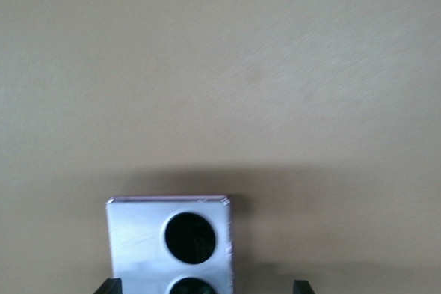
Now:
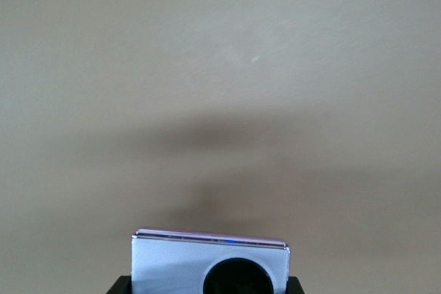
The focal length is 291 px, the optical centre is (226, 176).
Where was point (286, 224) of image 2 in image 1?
[410, 222]
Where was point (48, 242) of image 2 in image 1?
[32, 215]
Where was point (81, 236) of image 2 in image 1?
[82, 209]
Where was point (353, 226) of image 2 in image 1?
out of view
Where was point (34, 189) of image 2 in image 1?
[27, 129]
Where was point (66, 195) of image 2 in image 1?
[70, 143]
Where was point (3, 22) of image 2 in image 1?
out of view
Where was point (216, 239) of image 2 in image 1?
moved
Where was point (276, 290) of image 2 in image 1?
moved
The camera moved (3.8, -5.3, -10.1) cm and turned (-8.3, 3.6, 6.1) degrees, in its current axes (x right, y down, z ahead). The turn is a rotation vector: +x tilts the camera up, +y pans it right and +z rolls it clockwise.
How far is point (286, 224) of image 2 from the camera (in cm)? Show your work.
Same point in image 1: (410, 222)
Lens distortion: small
Without the rotation = (410, 222) rotated by (8.3, -3.6, -6.1) degrees = (386, 161)
Disparity in x = 386 - 286 = 100 px
Pixels from centre = 386 - 226 = 160 px
Depth = (focal length * move right - pixels from centre * move ahead) / disparity = (291 * 3.8 - 160 * (-10.1)) / 100 = (1105.8 - (-1616)) / 100 = 2721.8 / 100 = 27.2 cm
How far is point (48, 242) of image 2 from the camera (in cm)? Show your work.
Same point in image 1: (32, 215)
Lens distortion: small
Without the rotation = (32, 215) rotated by (8.3, -3.6, -6.1) degrees = (11, 195)
Disparity in y = 195 - 242 = -47 px
Pixels from centre = 195 - 176 = 19 px
Depth = (focal length * move down - pixels from centre * move ahead) / disparity = (291 * (-5.3) - 19 * (-10.1)) / (-47) = (-1542.3 - (-191.9)) / (-47) = -1350.4 / (-47) = 28.7 cm
